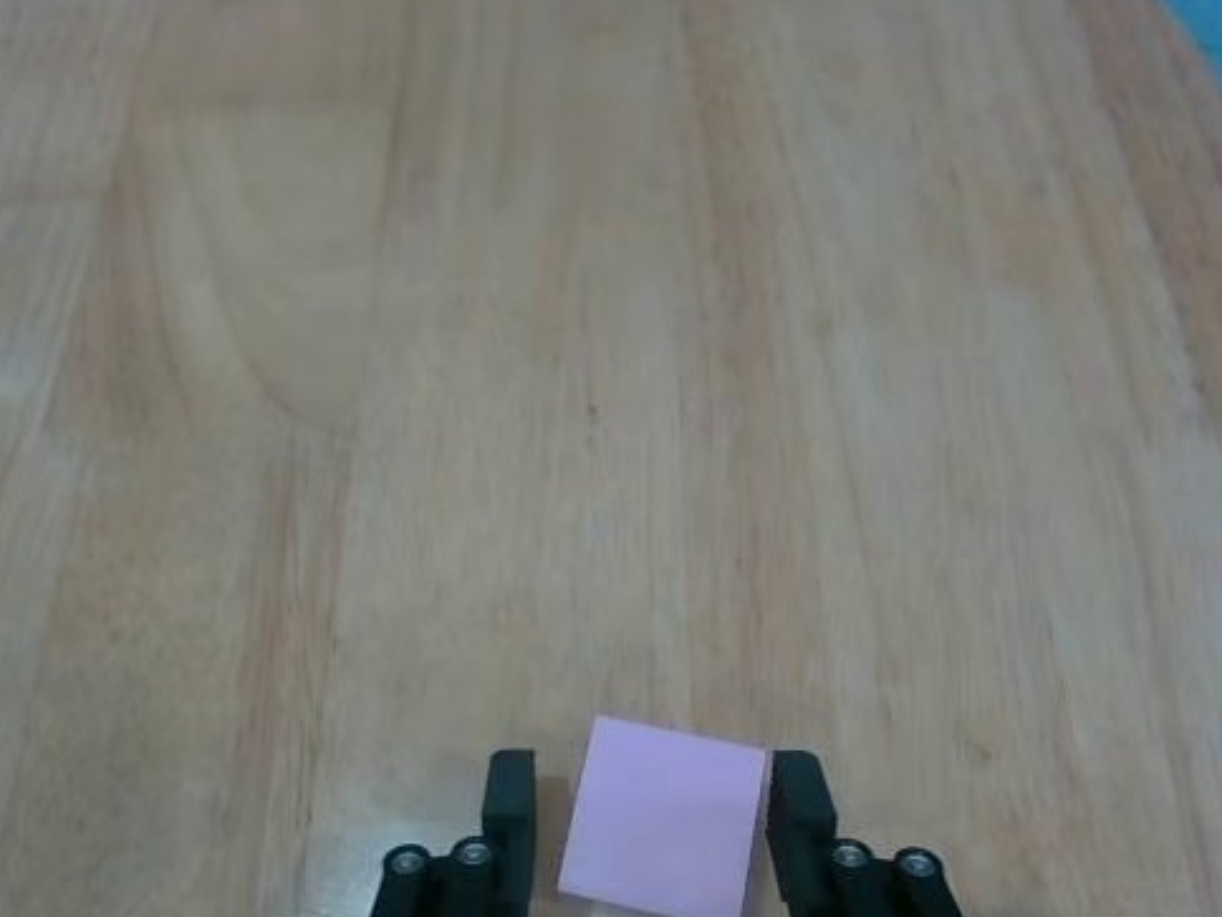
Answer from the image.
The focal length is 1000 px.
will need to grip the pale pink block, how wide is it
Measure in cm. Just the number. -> 2.9
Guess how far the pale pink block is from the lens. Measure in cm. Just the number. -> 16.4
